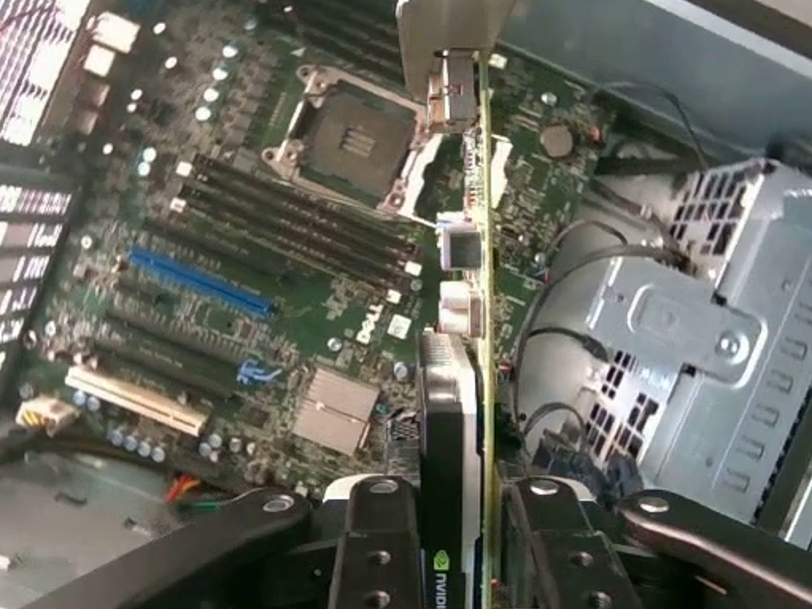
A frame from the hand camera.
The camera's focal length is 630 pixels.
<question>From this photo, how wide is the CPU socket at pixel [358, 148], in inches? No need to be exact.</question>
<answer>I'd estimate 3 in.</answer>
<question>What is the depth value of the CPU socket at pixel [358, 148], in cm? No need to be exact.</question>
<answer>Maybe 39 cm.</answer>
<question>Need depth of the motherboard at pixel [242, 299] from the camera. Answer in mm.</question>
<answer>383 mm.</answer>
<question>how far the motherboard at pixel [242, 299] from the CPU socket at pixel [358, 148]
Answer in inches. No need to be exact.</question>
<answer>Estimated: 5 in.</answer>
